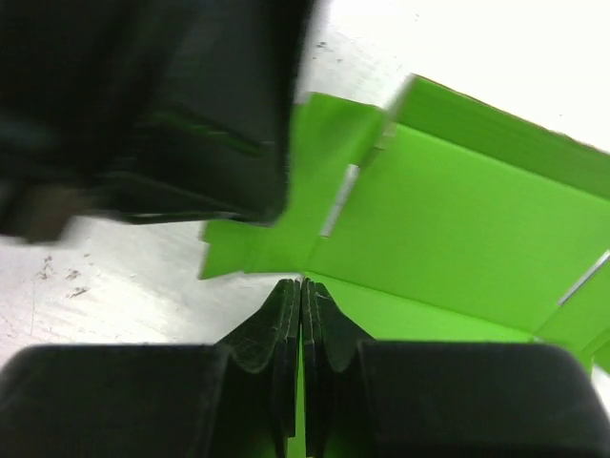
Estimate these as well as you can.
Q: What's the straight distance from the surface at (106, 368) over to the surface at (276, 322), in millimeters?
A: 60 mm
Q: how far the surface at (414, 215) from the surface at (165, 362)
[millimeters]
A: 130 mm
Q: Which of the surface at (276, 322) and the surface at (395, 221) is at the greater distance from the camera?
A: The surface at (395, 221)
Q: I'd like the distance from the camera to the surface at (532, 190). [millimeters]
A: 142 mm
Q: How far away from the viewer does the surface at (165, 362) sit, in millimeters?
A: 33 mm
